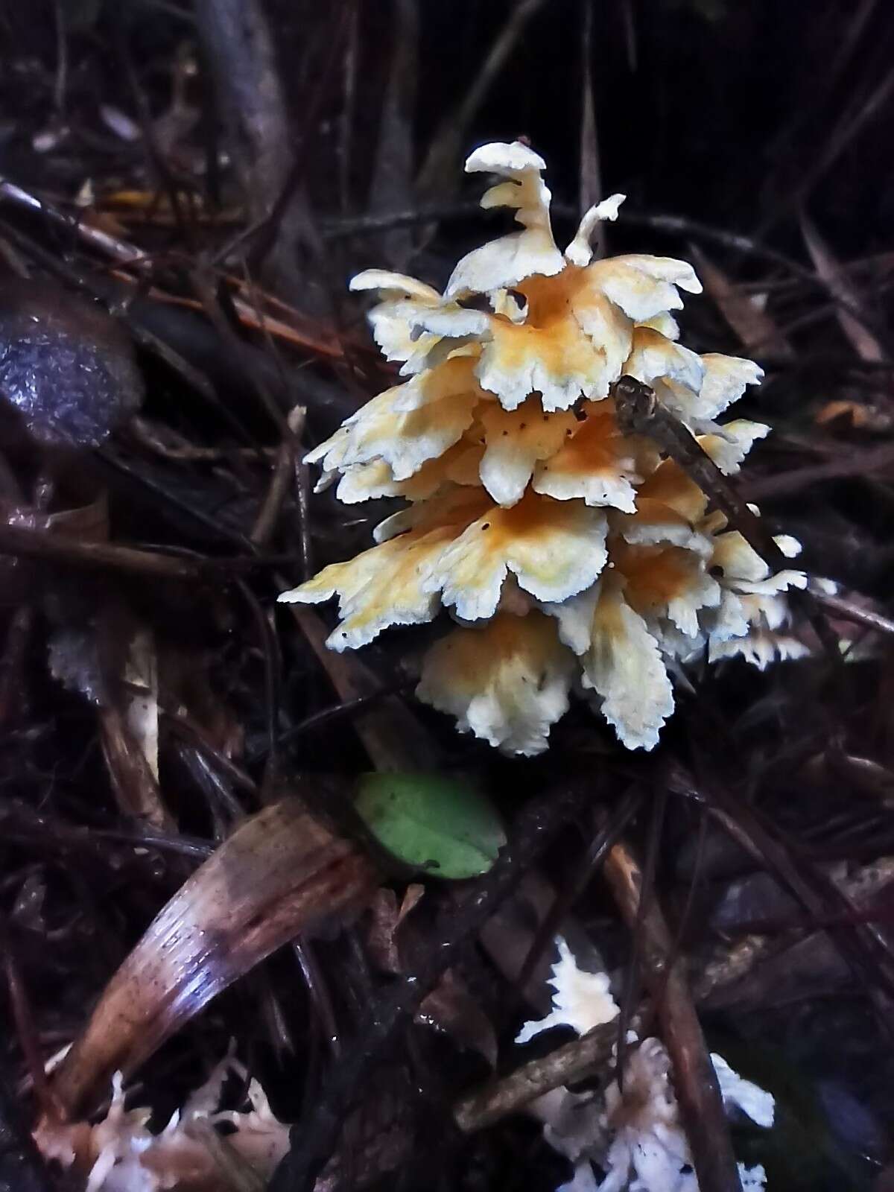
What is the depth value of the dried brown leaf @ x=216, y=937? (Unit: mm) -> 184
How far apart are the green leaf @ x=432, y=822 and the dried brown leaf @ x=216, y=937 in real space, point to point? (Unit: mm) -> 36
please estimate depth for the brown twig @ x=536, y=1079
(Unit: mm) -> 182
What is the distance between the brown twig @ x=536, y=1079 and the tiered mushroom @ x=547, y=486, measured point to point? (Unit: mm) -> 83
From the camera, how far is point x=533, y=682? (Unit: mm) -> 183
